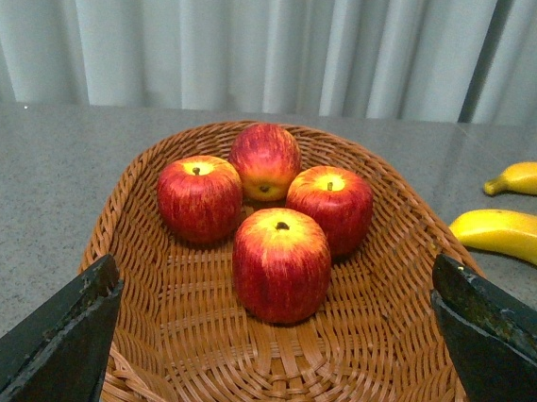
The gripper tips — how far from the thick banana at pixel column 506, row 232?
32.2 cm.

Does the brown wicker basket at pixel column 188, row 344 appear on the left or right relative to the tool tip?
Left.

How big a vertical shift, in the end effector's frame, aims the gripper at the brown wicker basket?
Down 13.9 cm.

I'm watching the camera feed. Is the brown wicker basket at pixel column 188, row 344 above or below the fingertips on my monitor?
Below.

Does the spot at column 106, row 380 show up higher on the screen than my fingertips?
No.

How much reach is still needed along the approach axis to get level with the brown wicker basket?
7.7 cm.

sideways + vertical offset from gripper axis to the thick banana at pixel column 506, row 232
Right 22.9 cm, down 13.3 cm.

